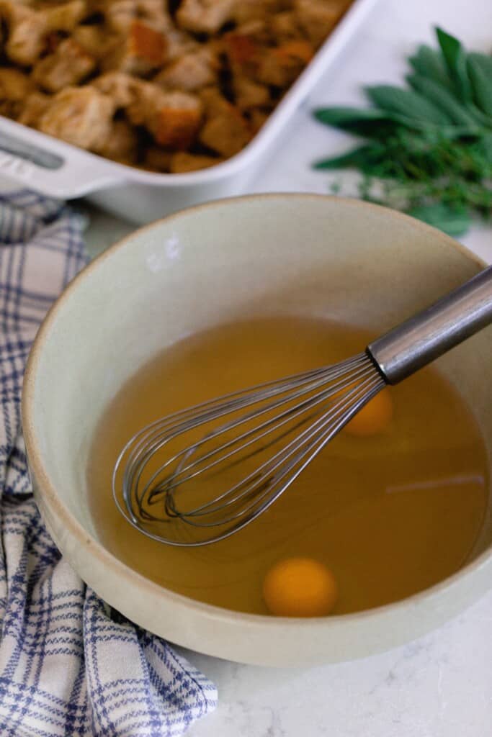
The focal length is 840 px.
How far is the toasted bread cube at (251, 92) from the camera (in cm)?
86.7
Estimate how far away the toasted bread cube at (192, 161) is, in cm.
80.0
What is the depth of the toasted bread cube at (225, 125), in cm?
82.3
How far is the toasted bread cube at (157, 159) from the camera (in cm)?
83.0
